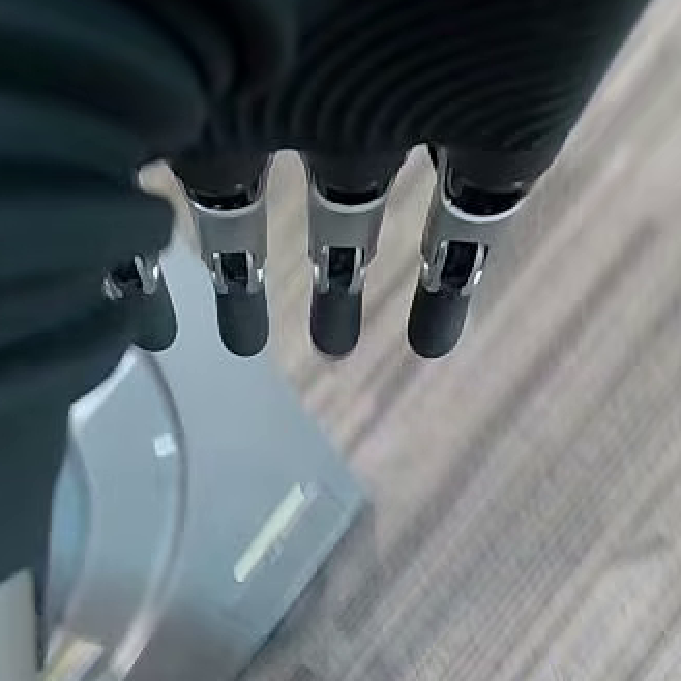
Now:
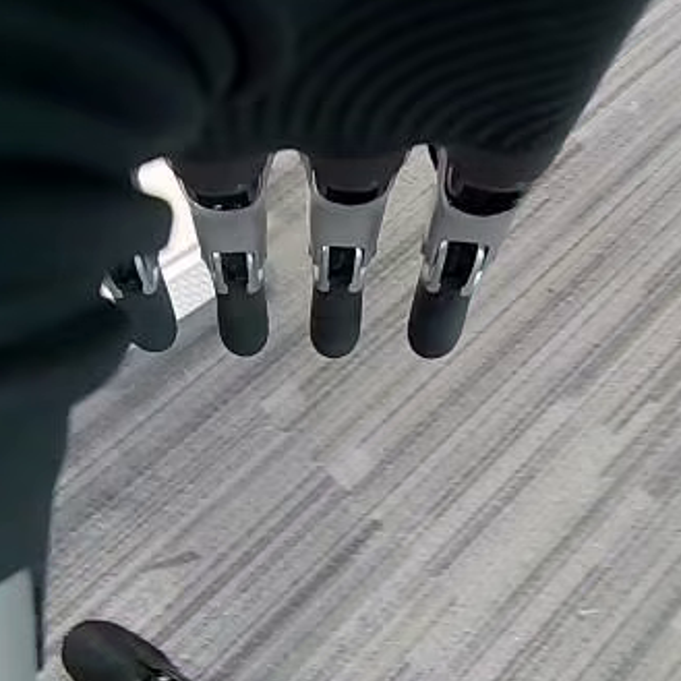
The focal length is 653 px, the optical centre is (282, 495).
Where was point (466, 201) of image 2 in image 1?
on the gripper
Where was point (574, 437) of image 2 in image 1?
out of view
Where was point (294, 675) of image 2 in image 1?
out of view
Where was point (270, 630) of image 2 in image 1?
out of view
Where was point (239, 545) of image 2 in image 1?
out of view
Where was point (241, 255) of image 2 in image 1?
on the gripper
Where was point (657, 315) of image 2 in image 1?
out of view
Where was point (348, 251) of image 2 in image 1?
on the gripper
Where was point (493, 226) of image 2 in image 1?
on the gripper
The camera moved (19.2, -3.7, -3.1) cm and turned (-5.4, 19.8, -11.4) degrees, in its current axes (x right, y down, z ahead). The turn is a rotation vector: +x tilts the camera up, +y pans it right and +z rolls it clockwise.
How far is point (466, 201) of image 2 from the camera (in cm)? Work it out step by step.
Same point in image 1: it moves with the camera, so can't triangulate
Estimated depth ≈ 12.6 cm
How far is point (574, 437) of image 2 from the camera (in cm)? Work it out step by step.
Same point in image 1: out of view, so can't triangulate
Estimated depth ≈ 71.4 cm
